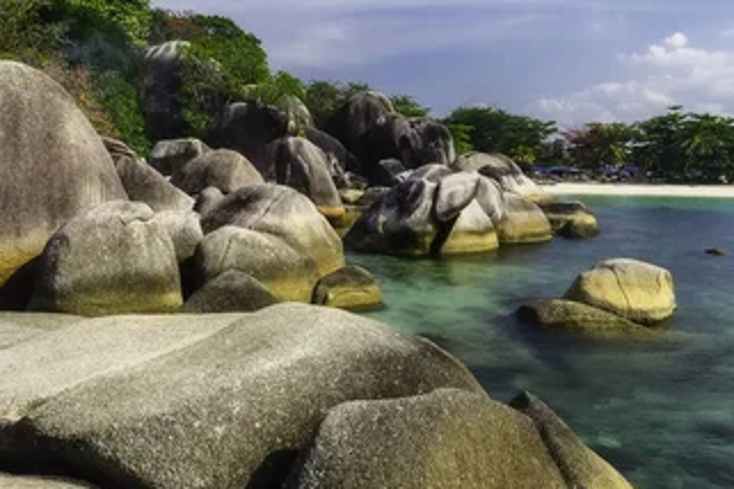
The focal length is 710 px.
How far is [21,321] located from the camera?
7.85m

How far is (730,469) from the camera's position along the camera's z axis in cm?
775

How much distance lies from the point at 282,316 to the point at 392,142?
142 ft

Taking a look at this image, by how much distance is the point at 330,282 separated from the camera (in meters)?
14.3

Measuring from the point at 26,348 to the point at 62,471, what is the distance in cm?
217

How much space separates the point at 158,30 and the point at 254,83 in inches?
563

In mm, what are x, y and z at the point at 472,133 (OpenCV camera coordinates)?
(10732, -11471, 74808)

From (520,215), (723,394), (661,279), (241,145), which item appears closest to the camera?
(723,394)

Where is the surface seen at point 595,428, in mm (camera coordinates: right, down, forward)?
(2767, 2251, 8776)

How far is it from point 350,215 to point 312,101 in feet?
75.6

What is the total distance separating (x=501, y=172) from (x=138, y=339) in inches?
1622

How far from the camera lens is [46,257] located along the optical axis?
10178mm

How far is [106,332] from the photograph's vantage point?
630 cm

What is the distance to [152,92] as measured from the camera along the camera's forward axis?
38.2m

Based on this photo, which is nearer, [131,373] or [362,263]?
[131,373]

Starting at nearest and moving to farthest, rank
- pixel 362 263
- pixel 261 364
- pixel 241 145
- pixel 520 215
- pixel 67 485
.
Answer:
pixel 67 485, pixel 261 364, pixel 362 263, pixel 520 215, pixel 241 145

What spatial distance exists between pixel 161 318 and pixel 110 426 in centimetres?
267

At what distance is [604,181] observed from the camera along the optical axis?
230 feet

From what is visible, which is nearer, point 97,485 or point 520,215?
point 97,485

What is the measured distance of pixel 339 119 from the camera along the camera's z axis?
5070 cm

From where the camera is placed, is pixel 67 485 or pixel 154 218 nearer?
pixel 67 485

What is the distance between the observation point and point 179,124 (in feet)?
126

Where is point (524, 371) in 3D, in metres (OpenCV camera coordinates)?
(2.37, 1.93, 10.88)
